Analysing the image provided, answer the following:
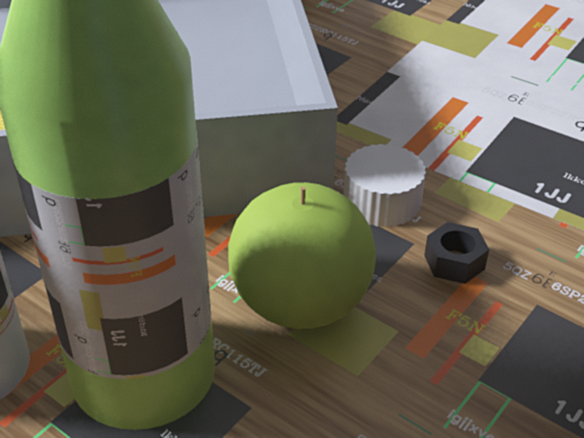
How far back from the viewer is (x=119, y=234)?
354mm

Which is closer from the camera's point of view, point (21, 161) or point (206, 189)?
point (21, 161)

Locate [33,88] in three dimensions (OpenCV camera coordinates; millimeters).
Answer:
(-93, -47, 316)

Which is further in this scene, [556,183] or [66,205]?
[556,183]

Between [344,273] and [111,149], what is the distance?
0.162 m

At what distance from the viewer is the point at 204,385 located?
45.0 centimetres

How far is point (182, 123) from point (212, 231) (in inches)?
8.25

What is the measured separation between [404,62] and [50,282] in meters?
0.400

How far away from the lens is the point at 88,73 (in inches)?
12.25

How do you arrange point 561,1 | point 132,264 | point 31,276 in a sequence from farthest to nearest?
1. point 561,1
2. point 31,276
3. point 132,264

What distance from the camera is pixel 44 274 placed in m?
0.391

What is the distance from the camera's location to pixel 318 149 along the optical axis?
0.538 metres

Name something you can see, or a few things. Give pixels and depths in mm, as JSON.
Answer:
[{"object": "cap", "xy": [385, 183], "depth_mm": 543}]

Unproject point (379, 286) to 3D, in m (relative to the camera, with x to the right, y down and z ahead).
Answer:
(0.051, 0.039, 0.515)

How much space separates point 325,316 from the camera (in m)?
0.458

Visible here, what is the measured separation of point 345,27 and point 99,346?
1.405ft

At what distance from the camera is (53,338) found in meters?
0.483

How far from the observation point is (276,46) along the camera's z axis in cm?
71.2
